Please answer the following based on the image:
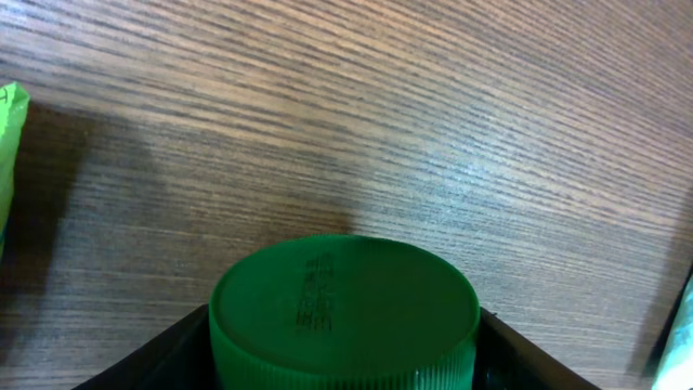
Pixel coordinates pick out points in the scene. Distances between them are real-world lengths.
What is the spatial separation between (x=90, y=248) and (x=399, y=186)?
99 mm

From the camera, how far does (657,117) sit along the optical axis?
0.165 metres

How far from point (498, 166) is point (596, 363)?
0.498 feet

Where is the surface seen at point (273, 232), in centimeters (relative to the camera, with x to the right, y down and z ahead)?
(-2.3, 1.3, 11.6)

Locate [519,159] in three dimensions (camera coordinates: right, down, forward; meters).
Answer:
(0.072, -0.014, 0.144)

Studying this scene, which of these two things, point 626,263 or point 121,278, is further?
point 626,263

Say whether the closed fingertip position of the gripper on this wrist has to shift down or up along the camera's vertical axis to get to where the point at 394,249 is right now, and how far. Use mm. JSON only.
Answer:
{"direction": "up", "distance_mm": 19}

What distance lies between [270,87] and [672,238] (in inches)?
9.20

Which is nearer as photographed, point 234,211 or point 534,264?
point 234,211

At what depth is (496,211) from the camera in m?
0.147

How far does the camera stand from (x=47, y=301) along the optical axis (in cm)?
9.9

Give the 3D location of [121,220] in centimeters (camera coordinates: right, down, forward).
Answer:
(-6.4, 0.8, 10.0)

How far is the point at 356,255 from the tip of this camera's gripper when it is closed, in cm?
1.9

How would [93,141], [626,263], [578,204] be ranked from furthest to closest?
[626,263]
[578,204]
[93,141]

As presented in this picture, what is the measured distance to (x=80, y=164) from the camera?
9.4 cm

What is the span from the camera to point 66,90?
88 mm

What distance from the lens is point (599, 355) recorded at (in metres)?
0.202

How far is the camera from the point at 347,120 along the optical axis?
115 millimetres

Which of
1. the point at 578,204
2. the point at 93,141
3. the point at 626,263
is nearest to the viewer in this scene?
the point at 93,141

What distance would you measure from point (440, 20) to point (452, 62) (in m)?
0.014

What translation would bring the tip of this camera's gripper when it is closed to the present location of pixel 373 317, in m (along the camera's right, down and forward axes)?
(0.006, -0.009, -0.021)

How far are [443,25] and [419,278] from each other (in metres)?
0.085

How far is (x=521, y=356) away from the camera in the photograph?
66 millimetres

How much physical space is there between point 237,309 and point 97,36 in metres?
0.077

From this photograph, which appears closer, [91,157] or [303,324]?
[303,324]

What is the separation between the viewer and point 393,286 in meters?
0.084

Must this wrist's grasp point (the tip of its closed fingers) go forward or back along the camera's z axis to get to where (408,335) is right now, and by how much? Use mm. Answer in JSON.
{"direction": "back", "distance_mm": 25}
